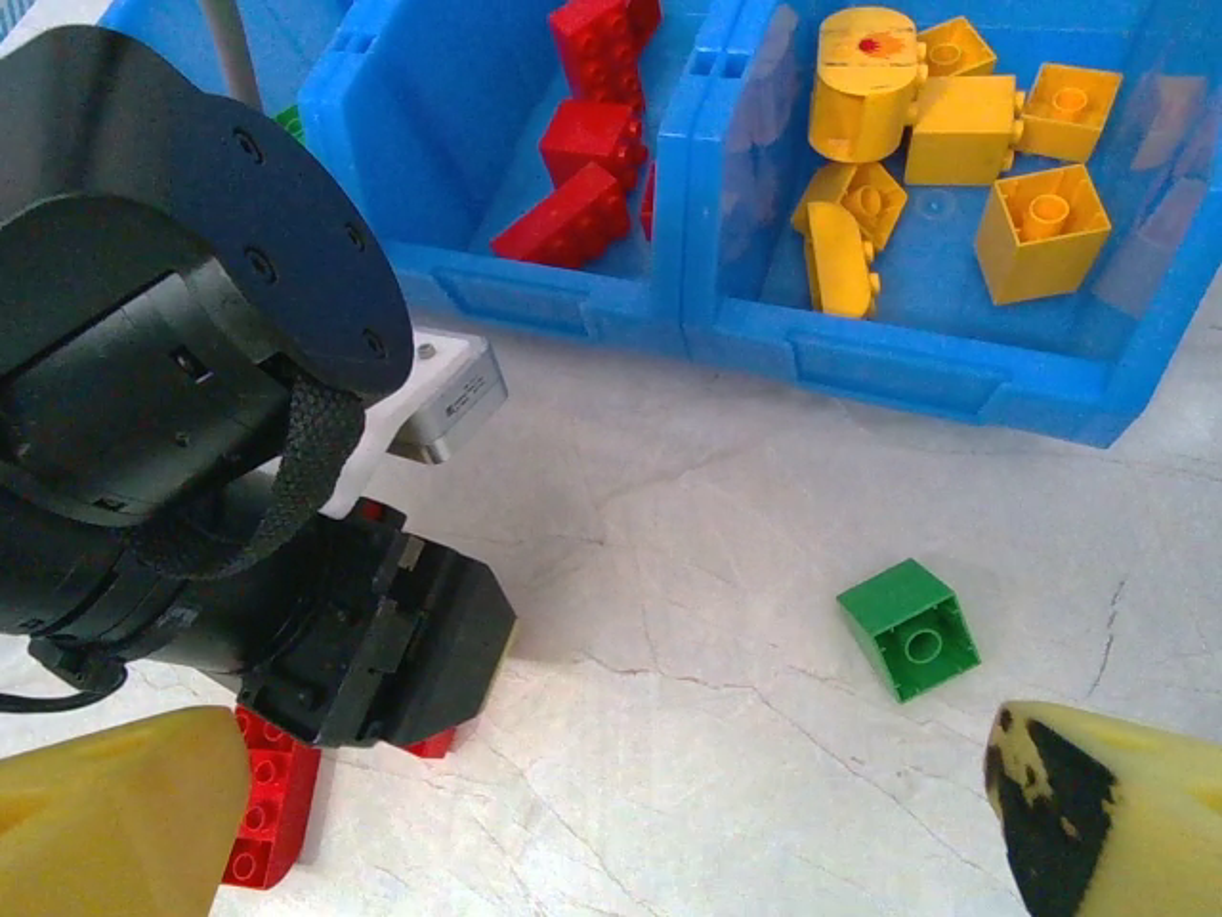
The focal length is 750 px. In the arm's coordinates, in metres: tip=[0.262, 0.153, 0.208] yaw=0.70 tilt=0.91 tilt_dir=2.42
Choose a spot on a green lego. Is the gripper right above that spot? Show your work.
Green lego: at (905, 619)
Going straight down, the gripper lands at: (722, 789)
Offset right in the picture ≈ 0.066 m
Offset up in the picture ≈ 0.049 m
Picture right, in the arm's axes = (cos(yaw), sin(yaw)) = (cos(0.70), sin(0.70)) = (0.765, 0.644)
Picture up, in the arm's axes = (-sin(yaw), cos(yaw)) = (-0.644, 0.765)
Move = offset right · picture right + offset up · picture up = 0.066 · (0.765, 0.644) + 0.049 · (-0.644, 0.765) = (0.019, 0.080) m
New position = tip + move = (0.262, 0.153) + (0.019, 0.080) = (0.281, 0.233) m
Distance to move = √(0.019² + 0.080²) = 0.082 m
Lined up (within 0.02 m)? 0.082 ≥ 0.02, so no
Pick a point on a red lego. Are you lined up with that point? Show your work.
Red lego: at (579, 218)
Going straight down, the gripper lands at: (722, 789)
Offset right in the picture ≈ -0.044 m
Offset up in the picture ≈ 0.235 m
Picture right, in the arm's axes = (cos(yaw), sin(yaw)) = (cos(0.70), sin(0.70)) = (0.765, 0.644)
Picture up, in the arm's axes = (-sin(yaw), cos(yaw)) = (-0.644, 0.765)
Move = offset right · picture right + offset up · picture up = -0.044 · (0.765, 0.644) + 0.235 · (-0.644, 0.765) = (-0.185, 0.151) m
New position = tip + move = (0.262, 0.153) + (-0.185, 0.151) = (0.077, 0.304) m
Distance to move = √((-0.185)² + 0.151²) = 0.239 m
Lined up (within 0.02 m)? 0.239 ≥ 0.02, so no
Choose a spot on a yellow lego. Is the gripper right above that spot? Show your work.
Yellow lego: at (1045, 228)
Going straight down, the gripper lands at: (722, 789)
Offset right in the picture ≈ 0.137 m
Offset up in the picture ≈ 0.187 m
Picture right, in the arm's axes = (cos(yaw), sin(yaw)) = (cos(0.70), sin(0.70)) = (0.765, 0.644)
Picture up, in the arm's axes = (-sin(yaw), cos(yaw)) = (-0.644, 0.765)
Move = offset right · picture right + offset up · picture up = 0.137 · (0.765, 0.644) + 0.187 · (-0.644, 0.765) = (-0.016, 0.231) m
New position = tip + move = (0.262, 0.153) + (-0.016, 0.231) = (0.246, 0.384) m
Distance to move = √((-0.016)² + 0.231²) = 0.232 m
Lined up (within 0.02 m)? 0.232 ≥ 0.02, so no
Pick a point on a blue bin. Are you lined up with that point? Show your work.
Blue bin: at (430, 96)
Going straight down, the gripper lands at: (722, 789)
Offset right in the picture ≈ -0.102 m
Offset up in the picture ≈ 0.282 m
Picture right, in the arm's axes = (cos(yaw), sin(yaw)) = (cos(0.70), sin(0.70)) = (0.765, 0.644)
Picture up, in the arm's axes = (-sin(yaw), cos(yaw)) = (-0.644, 0.765)
Move = offset right · picture right + offset up · picture up = -0.102 · (0.765, 0.644) + 0.282 · (-0.644, 0.765) = (-0.260, 0.150) m
New position = tip + move = (0.262, 0.153) + (-0.260, 0.150) = (0.002, 0.303) m
Distance to move = √((-0.260)² + 0.150²) = 0.300 m
Lined up (within 0.02 m)? 0.300 ≥ 0.02, so no
